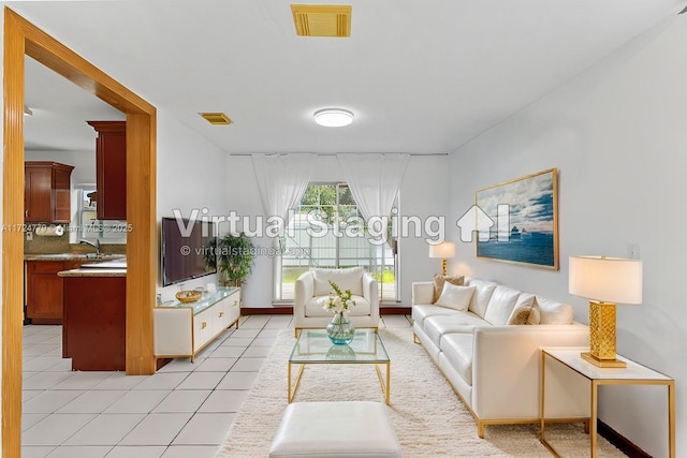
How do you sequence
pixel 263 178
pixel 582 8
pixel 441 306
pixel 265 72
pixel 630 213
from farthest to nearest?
pixel 263 178, pixel 441 306, pixel 265 72, pixel 630 213, pixel 582 8

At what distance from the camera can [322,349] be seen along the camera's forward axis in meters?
3.25

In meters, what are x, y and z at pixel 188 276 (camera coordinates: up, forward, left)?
(-0.57, 4.39, 1.86)

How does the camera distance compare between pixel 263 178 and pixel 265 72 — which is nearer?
pixel 265 72

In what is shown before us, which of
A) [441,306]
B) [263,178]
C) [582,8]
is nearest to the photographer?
[582,8]

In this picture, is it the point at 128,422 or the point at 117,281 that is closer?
the point at 128,422

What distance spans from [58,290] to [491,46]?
624 centimetres

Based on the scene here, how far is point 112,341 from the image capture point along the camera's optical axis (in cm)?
361

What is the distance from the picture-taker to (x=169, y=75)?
2.98 meters

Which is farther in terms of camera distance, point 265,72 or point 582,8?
point 265,72

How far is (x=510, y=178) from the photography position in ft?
13.2

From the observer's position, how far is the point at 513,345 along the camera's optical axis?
8.11 ft

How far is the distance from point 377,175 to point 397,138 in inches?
40.9

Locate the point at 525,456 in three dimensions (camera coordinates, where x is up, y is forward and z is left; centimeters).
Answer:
(-142, 228, -113)

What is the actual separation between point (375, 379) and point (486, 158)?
301cm

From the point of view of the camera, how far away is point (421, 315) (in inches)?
167

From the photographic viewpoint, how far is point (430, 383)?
3.34 meters

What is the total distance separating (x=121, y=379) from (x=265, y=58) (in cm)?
317

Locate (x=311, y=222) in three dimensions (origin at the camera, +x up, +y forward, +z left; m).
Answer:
(0.11, 6.20, 0.54)

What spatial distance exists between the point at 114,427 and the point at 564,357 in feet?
10.2

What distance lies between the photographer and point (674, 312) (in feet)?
6.87

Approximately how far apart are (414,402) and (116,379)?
2766 millimetres

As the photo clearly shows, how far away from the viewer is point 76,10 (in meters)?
2.09
